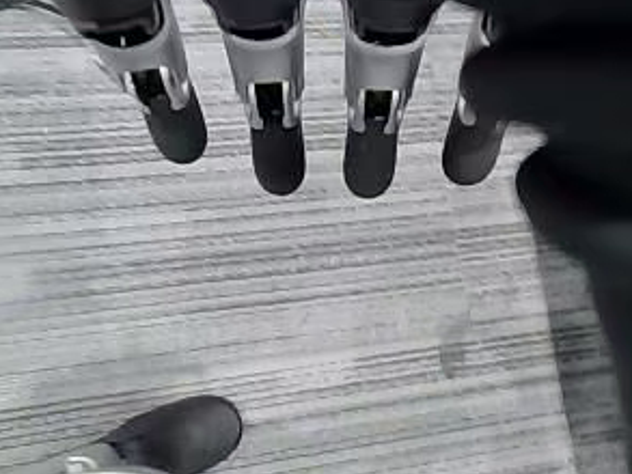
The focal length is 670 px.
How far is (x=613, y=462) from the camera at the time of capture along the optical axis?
2.101 feet

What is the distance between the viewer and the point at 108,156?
2.043 ft

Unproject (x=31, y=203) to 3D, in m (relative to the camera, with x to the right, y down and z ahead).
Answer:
(-0.256, -0.028, 0.606)

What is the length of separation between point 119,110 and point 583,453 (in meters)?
0.553

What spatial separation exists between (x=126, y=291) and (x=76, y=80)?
0.202 metres

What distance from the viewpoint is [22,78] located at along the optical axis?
2.053 feet

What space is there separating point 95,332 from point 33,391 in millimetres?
71

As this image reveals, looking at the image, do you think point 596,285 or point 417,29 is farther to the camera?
point 417,29

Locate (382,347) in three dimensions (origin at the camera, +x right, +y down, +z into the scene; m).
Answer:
(0.061, 0.106, 0.620)

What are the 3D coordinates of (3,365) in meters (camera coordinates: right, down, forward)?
(-0.271, 0.112, 0.576)

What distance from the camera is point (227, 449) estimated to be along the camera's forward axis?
0.576m

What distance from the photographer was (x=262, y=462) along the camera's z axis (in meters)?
0.587

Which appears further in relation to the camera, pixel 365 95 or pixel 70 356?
pixel 70 356

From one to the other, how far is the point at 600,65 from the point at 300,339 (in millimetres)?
568

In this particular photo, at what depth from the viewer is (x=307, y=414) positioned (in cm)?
59.9

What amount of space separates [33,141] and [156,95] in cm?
52.7

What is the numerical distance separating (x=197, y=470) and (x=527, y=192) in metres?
0.553

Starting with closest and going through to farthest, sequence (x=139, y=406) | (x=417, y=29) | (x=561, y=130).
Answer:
(x=561, y=130) → (x=417, y=29) → (x=139, y=406)

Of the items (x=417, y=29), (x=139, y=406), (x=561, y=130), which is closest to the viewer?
(x=561, y=130)

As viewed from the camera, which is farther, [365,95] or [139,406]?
[139,406]

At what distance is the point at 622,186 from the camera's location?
2.31 inches

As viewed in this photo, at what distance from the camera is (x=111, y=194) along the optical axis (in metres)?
0.616

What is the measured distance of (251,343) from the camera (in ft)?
1.986
